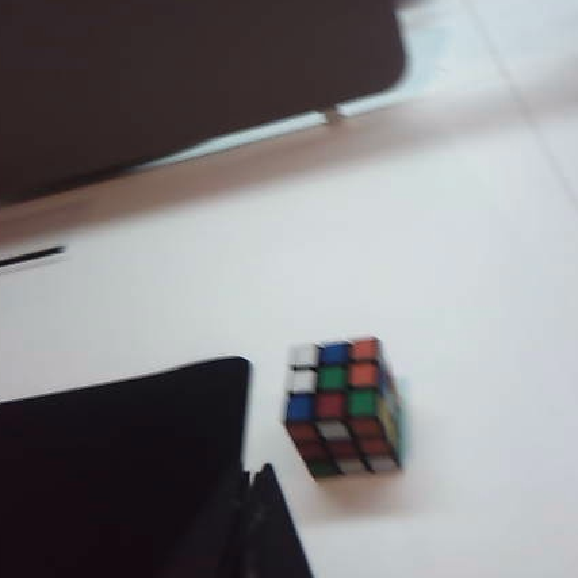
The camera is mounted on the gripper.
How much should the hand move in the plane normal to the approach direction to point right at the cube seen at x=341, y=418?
right by 2.2 centimetres and down by 17.7 centimetres
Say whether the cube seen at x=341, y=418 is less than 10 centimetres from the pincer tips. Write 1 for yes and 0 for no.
0
